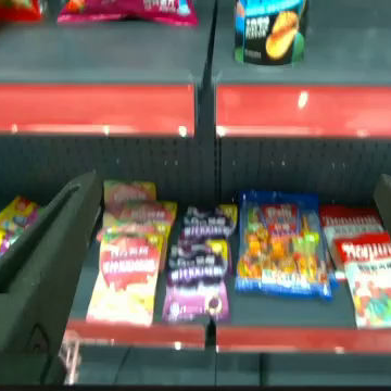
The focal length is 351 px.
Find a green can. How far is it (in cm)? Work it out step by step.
Pixel: (271, 31)
Edge pixels: (235, 33), (305, 33)
Size in pixels = 305 - 235 = 70 px
Actual size ≈ 5.9 cm
Distance = focal length * actual size / size in pixels = 351 * 5.9 / 70 = 29.6 cm
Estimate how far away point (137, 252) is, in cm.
62.5
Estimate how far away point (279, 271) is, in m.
0.600
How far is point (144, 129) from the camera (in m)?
0.300
